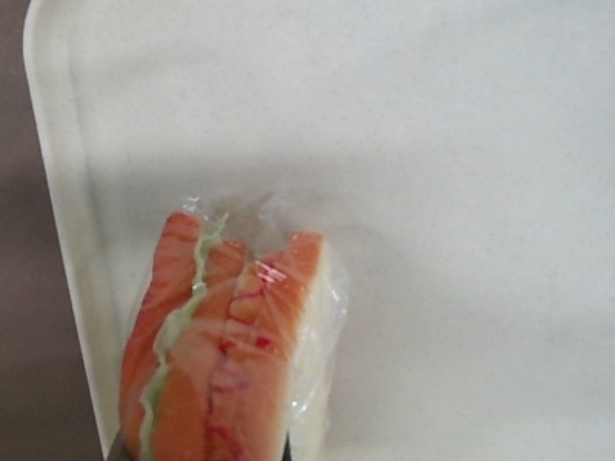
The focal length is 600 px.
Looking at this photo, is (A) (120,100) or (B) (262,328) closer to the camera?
(B) (262,328)

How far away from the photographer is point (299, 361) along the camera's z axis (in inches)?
5.94

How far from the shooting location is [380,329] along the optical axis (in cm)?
21.7

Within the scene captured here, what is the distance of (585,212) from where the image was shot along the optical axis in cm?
20.6

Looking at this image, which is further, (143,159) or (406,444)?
(406,444)

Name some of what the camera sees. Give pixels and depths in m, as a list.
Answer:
- sandwich (214, 392): 0.129 m
- tray (497, 77): 0.197 m

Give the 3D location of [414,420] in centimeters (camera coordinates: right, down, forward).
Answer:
(4.0, 7.1, 22.4)

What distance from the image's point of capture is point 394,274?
21.2cm

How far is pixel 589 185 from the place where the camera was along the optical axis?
0.20m

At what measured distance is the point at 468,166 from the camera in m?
0.20

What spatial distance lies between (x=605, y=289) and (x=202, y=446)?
0.16 metres

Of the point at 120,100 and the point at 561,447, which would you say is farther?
the point at 561,447

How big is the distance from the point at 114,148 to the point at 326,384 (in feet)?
0.37

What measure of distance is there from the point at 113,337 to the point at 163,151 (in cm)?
7.3

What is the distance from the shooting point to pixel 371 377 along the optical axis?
0.22 metres

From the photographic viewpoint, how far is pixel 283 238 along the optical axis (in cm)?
20.1

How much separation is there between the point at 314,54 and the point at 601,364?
148mm

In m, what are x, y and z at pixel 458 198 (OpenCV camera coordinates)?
(0.050, -0.010, 0.206)
